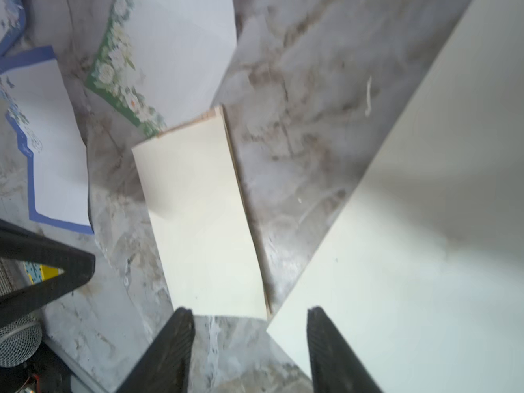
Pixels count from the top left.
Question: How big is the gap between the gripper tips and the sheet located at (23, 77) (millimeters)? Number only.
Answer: 294

